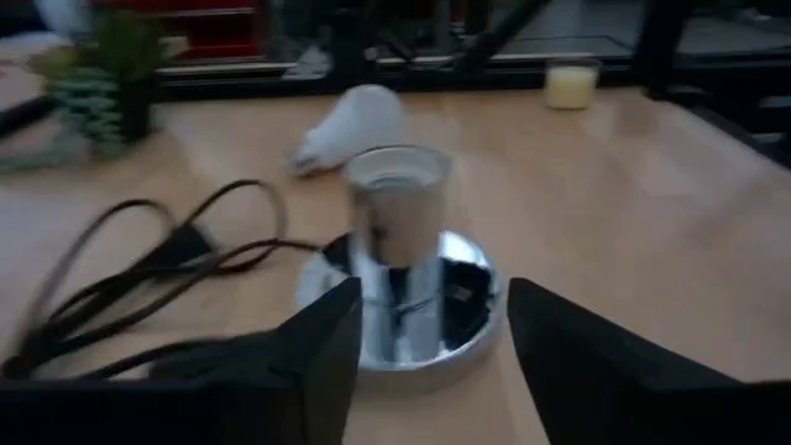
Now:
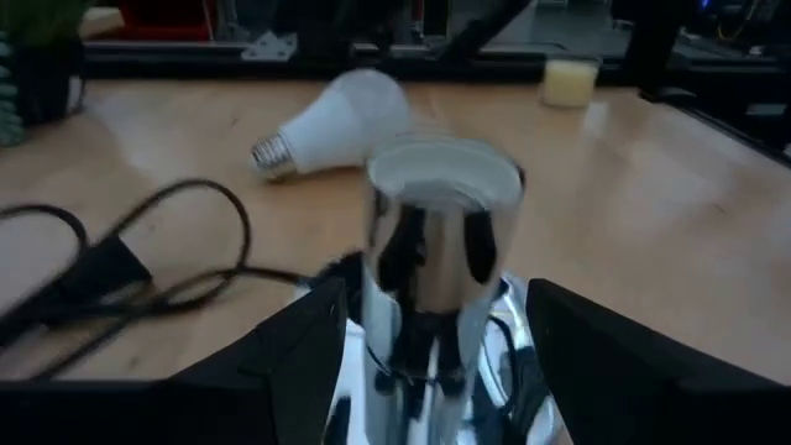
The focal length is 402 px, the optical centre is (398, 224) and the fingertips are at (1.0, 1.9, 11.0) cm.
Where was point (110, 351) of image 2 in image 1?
[189, 297]
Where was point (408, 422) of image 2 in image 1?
[394, 341]
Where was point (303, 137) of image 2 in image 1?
[323, 143]
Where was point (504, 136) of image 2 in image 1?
[508, 139]
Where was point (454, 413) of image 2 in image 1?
[426, 332]
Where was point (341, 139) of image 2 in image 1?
[353, 142]
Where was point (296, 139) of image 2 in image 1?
[317, 144]
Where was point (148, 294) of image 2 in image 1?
[214, 260]
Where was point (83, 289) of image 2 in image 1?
[171, 257]
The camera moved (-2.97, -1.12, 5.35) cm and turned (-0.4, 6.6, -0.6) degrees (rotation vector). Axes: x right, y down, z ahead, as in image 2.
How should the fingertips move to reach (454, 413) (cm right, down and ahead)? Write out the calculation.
Match in image 1: (426, 332)
Lens distortion: small
With the camera's turn undone = (426, 332) rotated by (0.4, -6.6, 0.6) degrees = (379, 329)
Parallax in y = 329 − 413 = -84 px
Pixels from centre = 329 − 224 = 105 px
Depth = (focal length × move down − pixels from centre × move ahead) / parallax = (402 × (-1.12) − 105 × 5.35) / (-84) = (-450.24 − 561.75) / (-84) = -1011.99 / (-84) = 12.0 cm
Right of the camera = (x − centre x) × depth / focal length = (454 − 398) × 12.0 / 402 = 1.7 cm
Down from the camera = (y − centre y) × depth / focal length = (413 − 224) × 12.0 / 402 = 5.6 cm
From the fingertips = (right, down, depth) − fingertips = (1.7, 5.6, 12.0) − (1.0, 1.9, 11.0) = (0.7, 3.7, 1.0) cm
Would the fingertips close on that exact spot? no
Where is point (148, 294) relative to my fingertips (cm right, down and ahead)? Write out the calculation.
Match in image 1: (214, 260)
Lens distortion: small
With the camera's turn undone = (214, 260) rotated by (0.4, -6.6, 0.6) degrees = (154, 257)
Parallax in y = 257 − 294 = -37 px
Pixels from centre = 257 − 224 = 33 px
Depth = (focal length × move down − pixels from centre × move ahead) / parallax = (402 × (-1.12) − 33 × 5.35) / (-37) = (-450.24 − 176.55) / (-37) = -626.79 / (-37) = 16.9 cm
Right of the camera = (x − centre x) × depth / focal length = (148 − 398) × 16.9 / 402 = -10.5 cm
Down from the camera = (y − centre y) × depth / focal length = (294 − 224) × 16.9 / 402 = 2.9 cm
From the fingertips = (right, down, depth) − fingertips = (-10.5, 2.9, 16.9) − (1.0, 1.9, 11.0) = (-11.5, 1.0, 5.9) cm
Would the fingertips close on that exact spot? no
